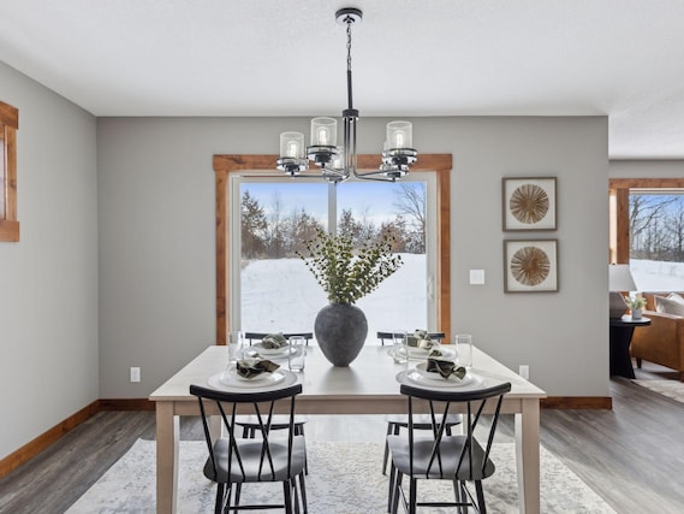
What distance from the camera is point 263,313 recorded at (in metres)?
4.52

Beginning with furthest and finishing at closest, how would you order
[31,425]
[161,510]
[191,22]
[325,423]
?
[325,423]
[31,425]
[191,22]
[161,510]

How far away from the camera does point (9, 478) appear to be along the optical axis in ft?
9.62

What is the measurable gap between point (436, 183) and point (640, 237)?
374 cm

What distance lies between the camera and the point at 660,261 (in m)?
6.61

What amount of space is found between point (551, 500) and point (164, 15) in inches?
122

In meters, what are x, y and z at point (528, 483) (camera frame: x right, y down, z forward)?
(0.77, 0.94, 2.17)

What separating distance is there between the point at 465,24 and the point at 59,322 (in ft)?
10.6

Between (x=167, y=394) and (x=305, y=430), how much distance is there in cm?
187

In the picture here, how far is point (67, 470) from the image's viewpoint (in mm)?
3037

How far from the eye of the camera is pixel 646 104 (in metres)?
4.02

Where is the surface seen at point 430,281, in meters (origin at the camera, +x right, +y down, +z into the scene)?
(0.76, 0.21, 4.46)

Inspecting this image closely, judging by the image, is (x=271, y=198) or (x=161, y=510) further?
(x=271, y=198)

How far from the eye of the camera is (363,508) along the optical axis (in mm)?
2580

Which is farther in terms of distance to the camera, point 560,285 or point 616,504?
point 560,285

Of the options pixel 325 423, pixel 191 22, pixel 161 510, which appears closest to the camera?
pixel 161 510

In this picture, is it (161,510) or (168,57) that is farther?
(168,57)

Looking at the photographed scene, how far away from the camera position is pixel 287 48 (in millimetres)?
2836

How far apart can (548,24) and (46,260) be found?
11.0 ft

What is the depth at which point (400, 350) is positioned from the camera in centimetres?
267

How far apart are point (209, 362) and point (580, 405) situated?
3.19 m

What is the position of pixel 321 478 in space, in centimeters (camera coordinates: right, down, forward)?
(-12, 125, 292)

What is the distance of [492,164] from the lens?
4.28 metres
